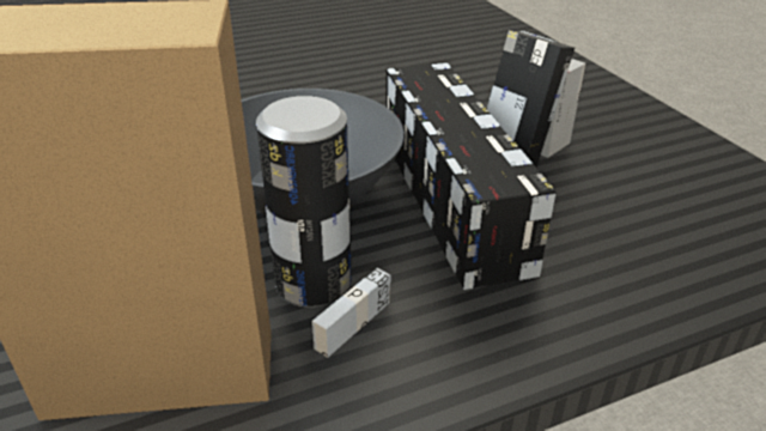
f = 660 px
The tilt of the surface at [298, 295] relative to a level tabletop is 90 deg.
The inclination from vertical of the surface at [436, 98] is 90 deg.
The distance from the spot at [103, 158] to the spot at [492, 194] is 24 cm.
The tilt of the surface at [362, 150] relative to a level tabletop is 54 deg.
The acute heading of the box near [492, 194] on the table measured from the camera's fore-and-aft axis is 15 deg.
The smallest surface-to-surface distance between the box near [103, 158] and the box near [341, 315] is 3 cm.
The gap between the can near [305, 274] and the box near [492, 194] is 7 cm.
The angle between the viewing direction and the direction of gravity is 54 deg.
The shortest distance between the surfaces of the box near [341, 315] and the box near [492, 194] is 5 cm.
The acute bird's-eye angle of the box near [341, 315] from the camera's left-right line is 52 deg.
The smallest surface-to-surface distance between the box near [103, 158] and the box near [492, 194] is 13 cm.
